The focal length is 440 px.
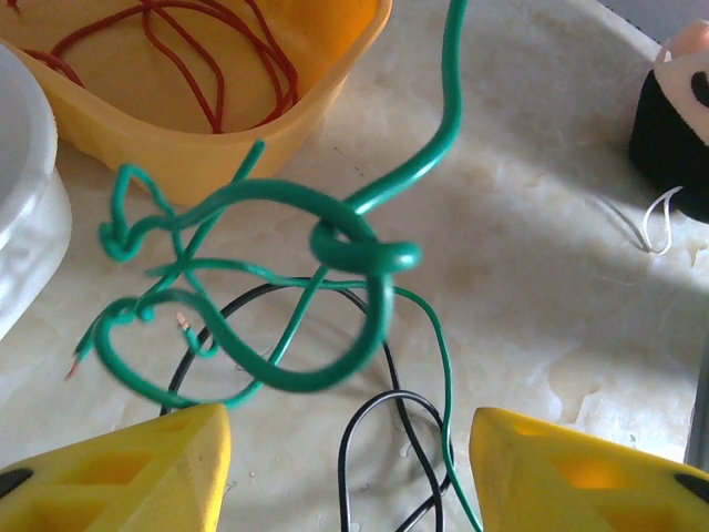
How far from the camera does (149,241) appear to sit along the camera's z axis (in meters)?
0.195

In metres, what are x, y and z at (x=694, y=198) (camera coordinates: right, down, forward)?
(0.220, -0.045, 0.273)

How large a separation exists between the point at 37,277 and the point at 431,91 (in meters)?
0.242

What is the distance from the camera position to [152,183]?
17.1 centimetres

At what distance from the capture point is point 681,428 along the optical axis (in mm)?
234

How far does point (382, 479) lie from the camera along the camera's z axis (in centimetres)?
18.2

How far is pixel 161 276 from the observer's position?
18.8 cm

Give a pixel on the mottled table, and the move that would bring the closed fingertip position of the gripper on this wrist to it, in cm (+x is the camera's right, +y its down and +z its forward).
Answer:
(554,278), offset (11.9, -2.9, 15.7)

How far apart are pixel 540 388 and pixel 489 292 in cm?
5.5

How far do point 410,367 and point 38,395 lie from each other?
152mm

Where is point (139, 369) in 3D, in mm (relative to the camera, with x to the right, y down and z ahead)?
(-83, 40, 173)

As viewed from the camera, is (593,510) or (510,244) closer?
(593,510)

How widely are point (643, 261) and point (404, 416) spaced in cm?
19.7

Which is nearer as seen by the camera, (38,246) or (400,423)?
(38,246)

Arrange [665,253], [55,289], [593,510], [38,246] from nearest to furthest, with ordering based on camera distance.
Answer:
[593,510], [38,246], [55,289], [665,253]

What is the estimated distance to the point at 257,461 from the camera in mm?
172

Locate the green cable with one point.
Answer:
(355, 249)

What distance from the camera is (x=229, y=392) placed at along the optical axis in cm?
17.9

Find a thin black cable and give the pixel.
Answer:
[384, 396]

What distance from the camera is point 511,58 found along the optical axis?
1.057 feet
